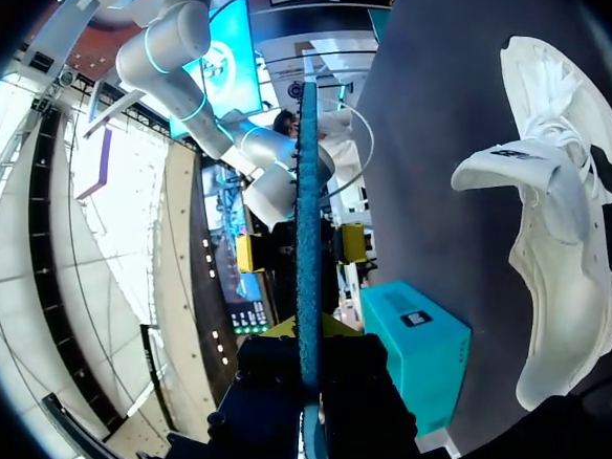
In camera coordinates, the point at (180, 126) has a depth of 1.16m.
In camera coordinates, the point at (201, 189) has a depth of 6.19m.
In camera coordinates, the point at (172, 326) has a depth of 4.27m.
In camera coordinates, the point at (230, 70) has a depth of 1.08m.
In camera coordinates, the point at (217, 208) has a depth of 6.31m.
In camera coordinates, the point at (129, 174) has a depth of 3.69m.
